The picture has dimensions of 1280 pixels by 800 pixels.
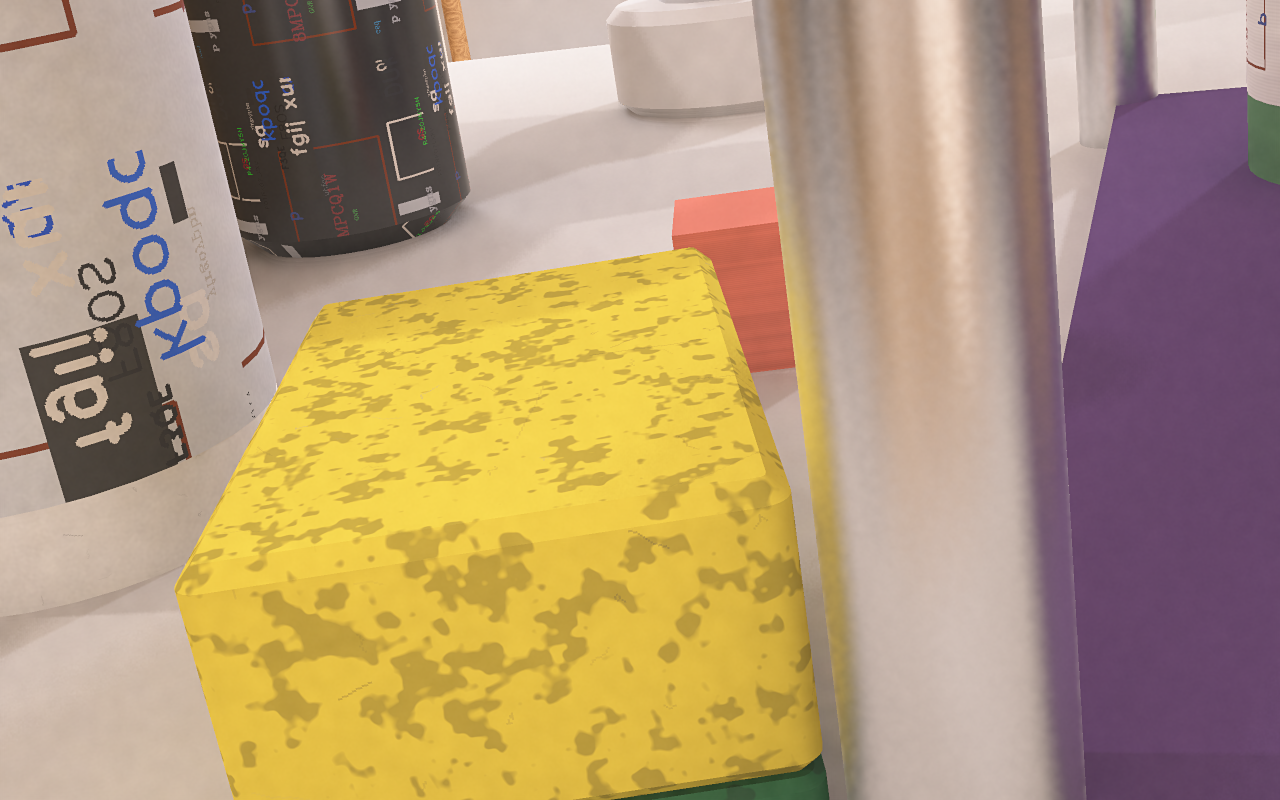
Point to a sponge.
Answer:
(512, 555)

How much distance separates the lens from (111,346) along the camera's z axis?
8.48 inches

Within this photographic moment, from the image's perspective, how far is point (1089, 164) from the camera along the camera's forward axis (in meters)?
0.372

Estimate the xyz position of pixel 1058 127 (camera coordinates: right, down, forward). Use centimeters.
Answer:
(11.2, -7.3, 41.5)

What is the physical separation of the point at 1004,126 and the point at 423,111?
0.310 m

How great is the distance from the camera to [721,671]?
0.140m

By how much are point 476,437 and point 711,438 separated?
0.082ft

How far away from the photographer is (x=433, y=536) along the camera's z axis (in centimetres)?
13.6

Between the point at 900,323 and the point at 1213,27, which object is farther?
the point at 1213,27

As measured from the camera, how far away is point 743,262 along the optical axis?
0.263 meters

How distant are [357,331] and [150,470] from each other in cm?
4.6

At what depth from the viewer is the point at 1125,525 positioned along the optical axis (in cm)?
17.3

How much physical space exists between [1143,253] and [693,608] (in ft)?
0.517

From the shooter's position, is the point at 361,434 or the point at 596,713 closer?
the point at 596,713

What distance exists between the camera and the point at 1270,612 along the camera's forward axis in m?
0.152

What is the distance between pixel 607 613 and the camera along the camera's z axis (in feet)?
0.451

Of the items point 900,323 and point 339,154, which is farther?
point 339,154

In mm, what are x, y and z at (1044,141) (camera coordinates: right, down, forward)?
(27, -17, 104)
